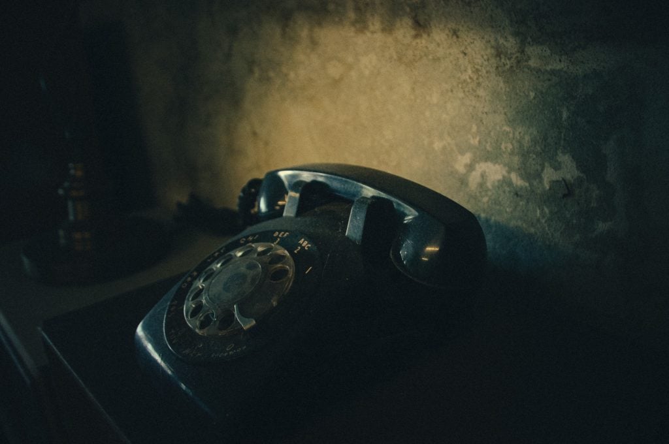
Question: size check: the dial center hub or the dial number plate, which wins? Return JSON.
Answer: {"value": "dial number plate"}

